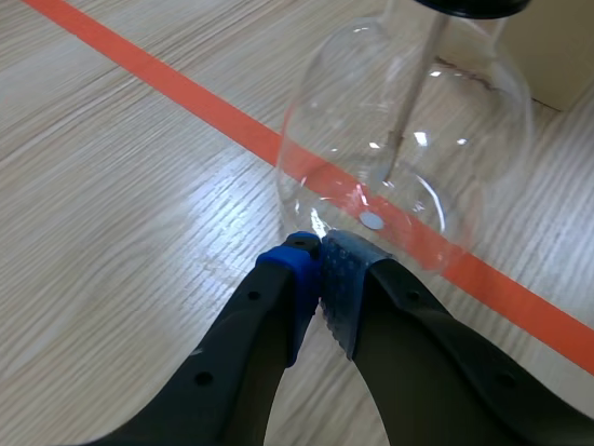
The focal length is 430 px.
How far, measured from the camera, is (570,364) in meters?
0.18

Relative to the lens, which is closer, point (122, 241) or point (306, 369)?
point (306, 369)

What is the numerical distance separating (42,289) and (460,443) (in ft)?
0.57

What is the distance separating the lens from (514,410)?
0.224 ft

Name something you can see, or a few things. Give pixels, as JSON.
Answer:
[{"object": "flask", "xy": [403, 149]}, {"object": "rod", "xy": [414, 85]}]

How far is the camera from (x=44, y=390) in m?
0.16

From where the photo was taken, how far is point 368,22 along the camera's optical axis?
0.31 meters

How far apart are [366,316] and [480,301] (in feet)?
0.32

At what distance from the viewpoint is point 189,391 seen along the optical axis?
73mm

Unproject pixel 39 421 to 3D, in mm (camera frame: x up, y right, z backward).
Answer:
(-74, -96, -153)

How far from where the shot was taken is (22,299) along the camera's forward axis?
178 millimetres

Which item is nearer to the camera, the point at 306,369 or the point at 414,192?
the point at 306,369

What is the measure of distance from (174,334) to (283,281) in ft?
0.28

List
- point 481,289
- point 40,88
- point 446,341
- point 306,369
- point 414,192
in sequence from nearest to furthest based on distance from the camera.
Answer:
point 446,341 < point 306,369 < point 481,289 < point 414,192 < point 40,88

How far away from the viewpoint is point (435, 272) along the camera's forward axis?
198 millimetres

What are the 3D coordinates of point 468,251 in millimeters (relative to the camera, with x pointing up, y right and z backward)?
(-14, 83, -207)

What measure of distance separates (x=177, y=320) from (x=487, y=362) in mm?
132

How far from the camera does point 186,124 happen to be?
0.24 metres
